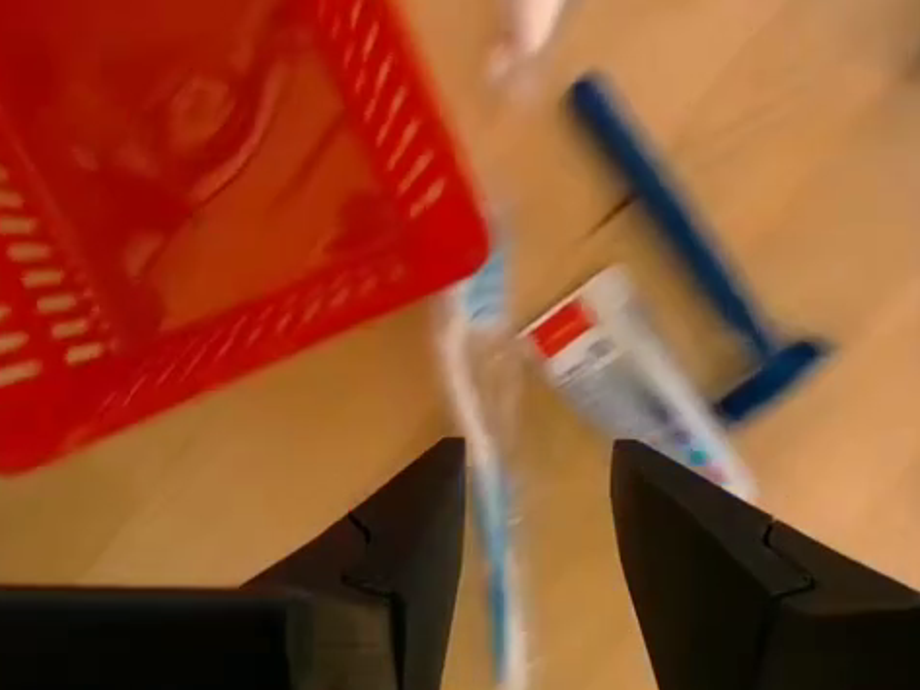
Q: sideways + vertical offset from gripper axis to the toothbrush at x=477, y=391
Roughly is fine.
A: Left 0.01 meters, then down 0.02 meters.
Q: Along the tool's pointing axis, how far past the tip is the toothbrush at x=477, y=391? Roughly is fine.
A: Roughly 0.08 meters.
